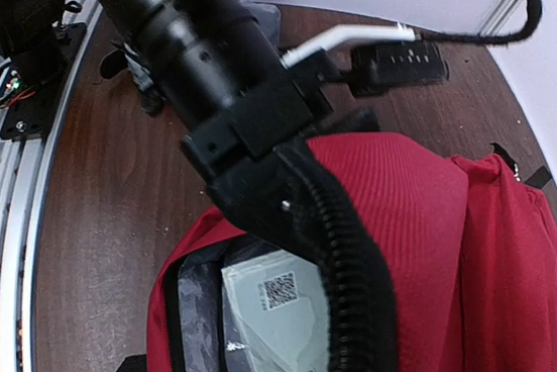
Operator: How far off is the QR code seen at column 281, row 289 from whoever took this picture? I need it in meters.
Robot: 0.186 meters
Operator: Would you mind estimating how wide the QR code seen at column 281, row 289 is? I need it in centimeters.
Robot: 1.8 centimeters
